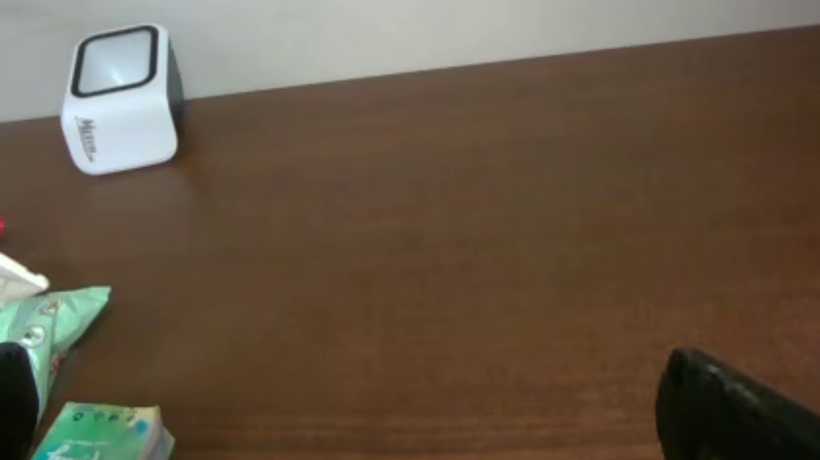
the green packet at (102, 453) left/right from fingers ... 4.0 in to the left
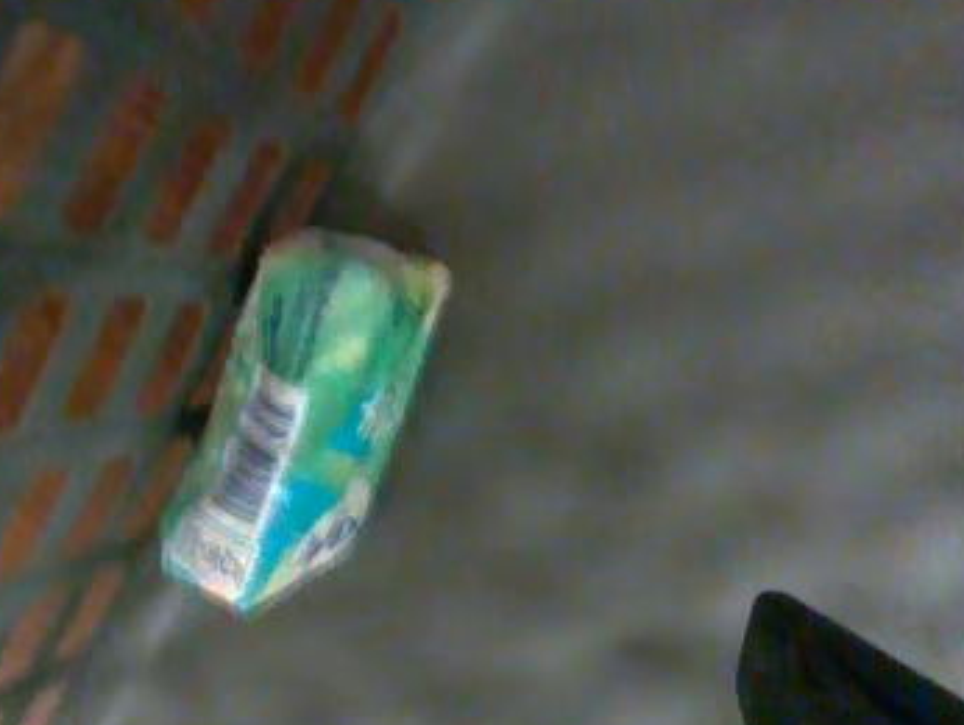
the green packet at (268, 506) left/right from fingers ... 0.7 in to the left
